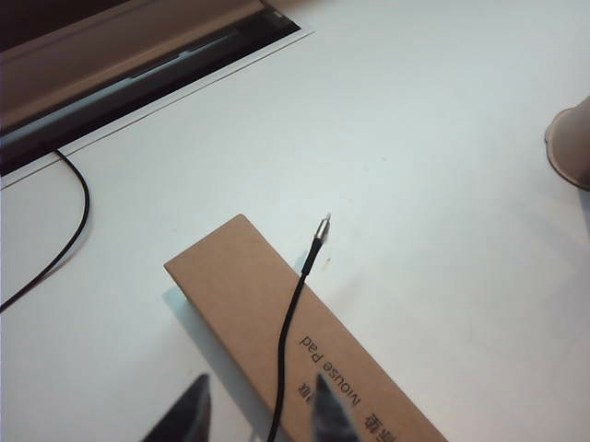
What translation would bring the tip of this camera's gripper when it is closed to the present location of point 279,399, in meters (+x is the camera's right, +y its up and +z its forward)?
(-0.004, -0.064, 0.146)

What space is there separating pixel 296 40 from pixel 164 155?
0.233 meters

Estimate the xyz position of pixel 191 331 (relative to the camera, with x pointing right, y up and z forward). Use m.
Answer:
(-0.088, -0.086, 0.330)

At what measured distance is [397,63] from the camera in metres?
0.506

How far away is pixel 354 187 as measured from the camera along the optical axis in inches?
16.01

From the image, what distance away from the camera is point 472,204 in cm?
39.5

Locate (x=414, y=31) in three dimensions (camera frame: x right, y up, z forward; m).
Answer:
(0.143, 0.244, 0.538)

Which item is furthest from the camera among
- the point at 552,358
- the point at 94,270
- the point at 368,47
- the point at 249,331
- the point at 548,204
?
the point at 368,47

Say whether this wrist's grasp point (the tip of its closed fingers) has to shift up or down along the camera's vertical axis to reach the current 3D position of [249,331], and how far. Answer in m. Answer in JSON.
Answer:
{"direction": "down", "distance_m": 0.030}

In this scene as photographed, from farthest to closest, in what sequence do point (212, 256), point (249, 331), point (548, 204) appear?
point (548, 204) → point (212, 256) → point (249, 331)

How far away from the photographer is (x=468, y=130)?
446mm

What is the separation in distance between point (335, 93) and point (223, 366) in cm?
31.9

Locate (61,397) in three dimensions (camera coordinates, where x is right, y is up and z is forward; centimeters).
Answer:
(-17.5, -12.7, 30.5)

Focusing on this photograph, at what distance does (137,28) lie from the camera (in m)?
0.506

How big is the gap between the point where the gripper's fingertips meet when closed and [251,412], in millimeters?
228

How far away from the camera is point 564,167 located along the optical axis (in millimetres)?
410

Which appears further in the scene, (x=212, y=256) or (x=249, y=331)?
(x=212, y=256)

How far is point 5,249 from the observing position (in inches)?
14.61

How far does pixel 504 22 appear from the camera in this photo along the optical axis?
1.792ft

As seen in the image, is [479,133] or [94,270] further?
[479,133]

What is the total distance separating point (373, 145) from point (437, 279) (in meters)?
0.158

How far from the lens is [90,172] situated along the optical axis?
0.418m

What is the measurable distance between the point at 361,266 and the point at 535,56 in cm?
36.4

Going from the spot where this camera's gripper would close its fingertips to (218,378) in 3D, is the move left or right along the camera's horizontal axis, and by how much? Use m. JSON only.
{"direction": "left", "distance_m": 0.053}

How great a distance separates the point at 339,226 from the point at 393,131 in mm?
134

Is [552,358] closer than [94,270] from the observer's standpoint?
Yes

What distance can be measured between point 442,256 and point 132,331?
26.5 cm
